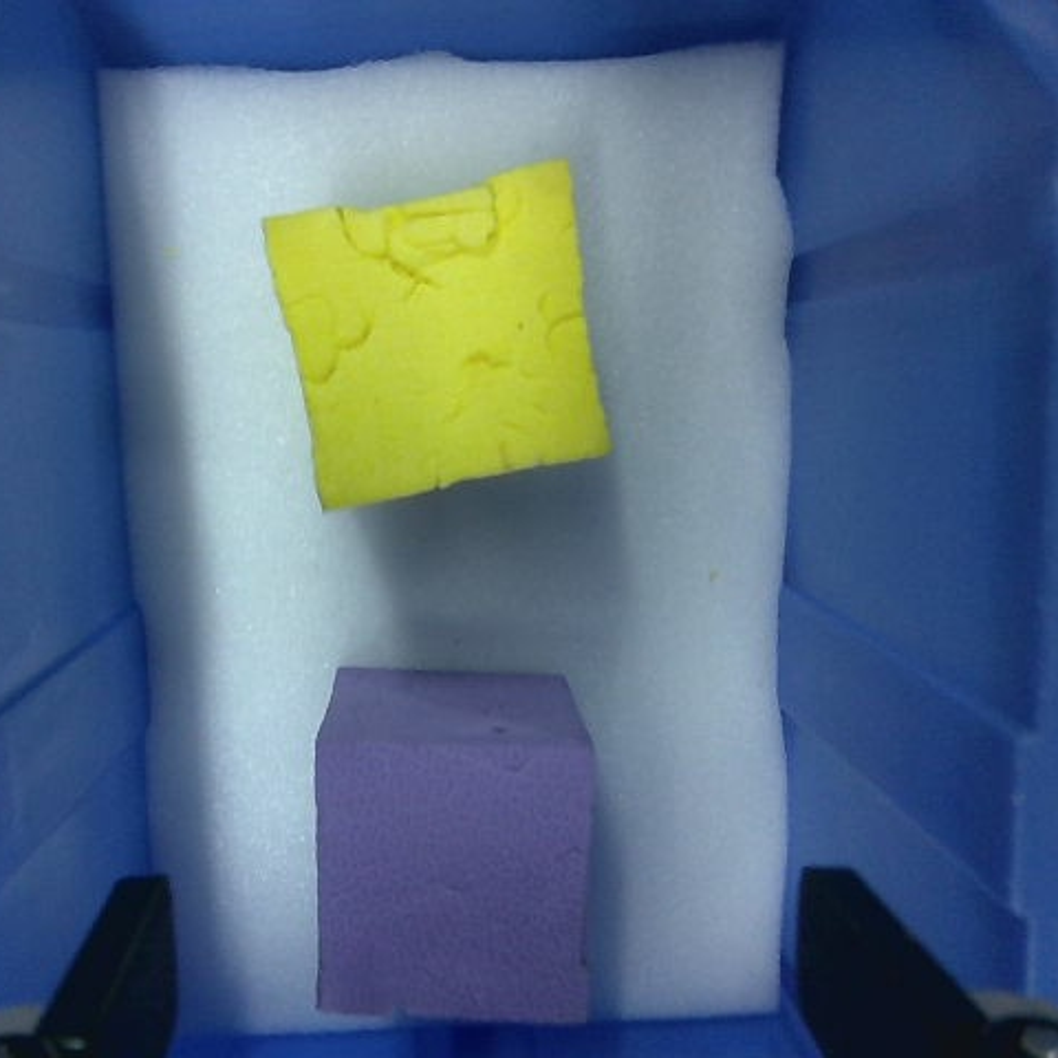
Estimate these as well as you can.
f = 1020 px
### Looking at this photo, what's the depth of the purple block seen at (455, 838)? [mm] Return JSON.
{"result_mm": 213}

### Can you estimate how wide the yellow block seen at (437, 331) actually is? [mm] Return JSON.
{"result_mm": 60}

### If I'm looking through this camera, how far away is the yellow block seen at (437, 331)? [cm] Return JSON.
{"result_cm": 21.0}

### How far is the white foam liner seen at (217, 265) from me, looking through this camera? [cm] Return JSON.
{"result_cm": 24.5}

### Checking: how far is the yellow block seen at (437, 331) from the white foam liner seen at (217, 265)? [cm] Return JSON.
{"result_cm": 6.6}

